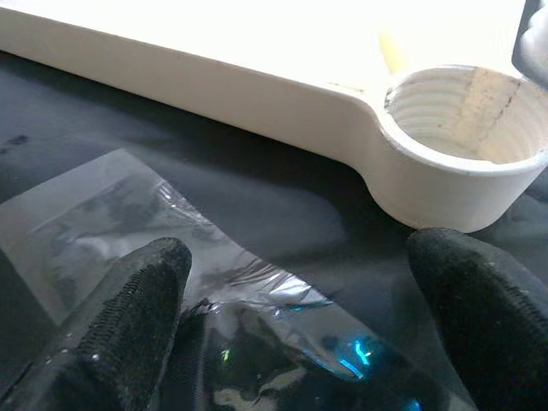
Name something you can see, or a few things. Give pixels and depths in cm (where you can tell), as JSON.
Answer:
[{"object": "clear plastic bag", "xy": [103, 222]}, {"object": "socket", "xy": [462, 128], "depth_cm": 13.0}]

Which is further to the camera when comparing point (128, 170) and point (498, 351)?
point (128, 170)

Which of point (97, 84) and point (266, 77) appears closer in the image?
point (266, 77)

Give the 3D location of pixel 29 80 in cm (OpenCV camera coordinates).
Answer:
(-15.2, -7.6, 20.8)

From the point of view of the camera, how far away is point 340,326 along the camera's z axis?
97 mm

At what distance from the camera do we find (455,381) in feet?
0.280

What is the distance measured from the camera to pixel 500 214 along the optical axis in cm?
11.2

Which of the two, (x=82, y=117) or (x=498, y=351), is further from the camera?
(x=82, y=117)

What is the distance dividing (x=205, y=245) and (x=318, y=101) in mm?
65

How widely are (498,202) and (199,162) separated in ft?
0.372

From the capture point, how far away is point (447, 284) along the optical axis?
80mm

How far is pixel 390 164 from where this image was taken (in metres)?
0.105

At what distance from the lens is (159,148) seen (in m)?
0.161

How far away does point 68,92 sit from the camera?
198 millimetres

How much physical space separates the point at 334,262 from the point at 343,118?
0.049 m

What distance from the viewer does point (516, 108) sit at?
0.363 ft

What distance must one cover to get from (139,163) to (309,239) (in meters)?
0.085

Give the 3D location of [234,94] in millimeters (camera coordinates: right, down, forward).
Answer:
(-19, -45, 141)
